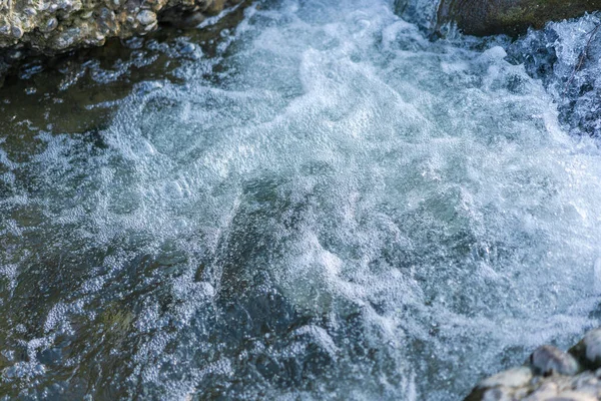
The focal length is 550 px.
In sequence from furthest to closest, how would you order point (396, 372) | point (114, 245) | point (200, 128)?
point (200, 128) > point (114, 245) > point (396, 372)

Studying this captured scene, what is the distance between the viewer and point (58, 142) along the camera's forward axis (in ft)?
12.1

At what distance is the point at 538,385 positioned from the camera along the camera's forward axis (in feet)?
7.09

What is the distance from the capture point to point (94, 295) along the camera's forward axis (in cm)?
292

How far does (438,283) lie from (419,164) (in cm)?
87

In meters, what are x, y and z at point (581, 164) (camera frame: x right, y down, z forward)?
(1.69, -0.21, 3.33)

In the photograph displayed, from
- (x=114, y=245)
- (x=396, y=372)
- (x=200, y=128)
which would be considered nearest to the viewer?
(x=396, y=372)

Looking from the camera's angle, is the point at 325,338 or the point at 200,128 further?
the point at 200,128

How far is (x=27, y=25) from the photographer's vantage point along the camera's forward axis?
11.3ft

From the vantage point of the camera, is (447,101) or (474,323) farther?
(447,101)

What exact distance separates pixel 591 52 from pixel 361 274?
7.75ft

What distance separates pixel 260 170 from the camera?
3.48 metres

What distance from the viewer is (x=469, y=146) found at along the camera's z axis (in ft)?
11.5

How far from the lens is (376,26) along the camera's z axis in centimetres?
452

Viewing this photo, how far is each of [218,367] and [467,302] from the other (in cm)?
126

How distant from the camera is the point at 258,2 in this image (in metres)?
4.86

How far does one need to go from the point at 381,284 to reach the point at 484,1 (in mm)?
2474

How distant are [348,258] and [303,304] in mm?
371

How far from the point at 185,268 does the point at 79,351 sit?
66 centimetres

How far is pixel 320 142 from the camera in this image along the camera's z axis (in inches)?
142

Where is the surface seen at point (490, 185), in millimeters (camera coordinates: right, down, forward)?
(1120, -86, 3262)

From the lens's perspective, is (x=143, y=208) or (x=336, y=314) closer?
(x=336, y=314)

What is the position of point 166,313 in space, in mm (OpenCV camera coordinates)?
(-684, 576, 2826)
